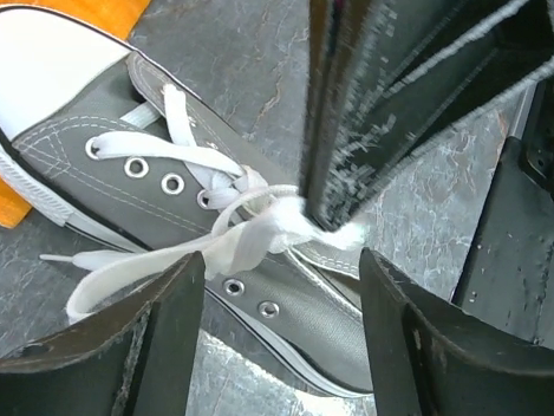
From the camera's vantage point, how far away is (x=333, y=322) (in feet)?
0.636

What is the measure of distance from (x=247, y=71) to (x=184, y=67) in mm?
40

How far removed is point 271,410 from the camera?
0.224 meters

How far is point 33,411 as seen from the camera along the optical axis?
5.3 cm

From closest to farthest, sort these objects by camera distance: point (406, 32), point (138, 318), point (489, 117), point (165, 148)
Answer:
point (138, 318)
point (406, 32)
point (165, 148)
point (489, 117)

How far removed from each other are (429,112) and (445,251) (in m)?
0.196

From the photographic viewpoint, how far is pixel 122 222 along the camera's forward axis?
18.8cm

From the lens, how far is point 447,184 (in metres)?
0.325

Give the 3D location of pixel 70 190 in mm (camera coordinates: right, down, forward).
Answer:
(-83, -7, 187)

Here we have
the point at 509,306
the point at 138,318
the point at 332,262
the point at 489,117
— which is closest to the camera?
the point at 138,318

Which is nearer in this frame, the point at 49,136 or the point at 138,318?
the point at 138,318

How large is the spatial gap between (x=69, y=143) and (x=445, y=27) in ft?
0.465

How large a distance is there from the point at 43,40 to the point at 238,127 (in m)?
0.110

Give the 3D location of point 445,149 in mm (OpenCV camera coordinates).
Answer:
(124, -43, 338)

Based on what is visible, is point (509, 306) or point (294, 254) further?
point (509, 306)

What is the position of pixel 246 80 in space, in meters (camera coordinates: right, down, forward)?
(-0.019, -0.078, 0.284)

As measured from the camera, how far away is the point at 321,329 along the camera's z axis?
7.64 inches

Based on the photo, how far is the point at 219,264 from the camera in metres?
0.156

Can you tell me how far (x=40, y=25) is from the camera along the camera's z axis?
19.7 centimetres

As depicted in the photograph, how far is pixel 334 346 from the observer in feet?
0.643

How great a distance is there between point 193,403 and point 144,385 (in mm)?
135

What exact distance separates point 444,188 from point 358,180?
0.217 metres

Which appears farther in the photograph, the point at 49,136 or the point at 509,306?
the point at 509,306
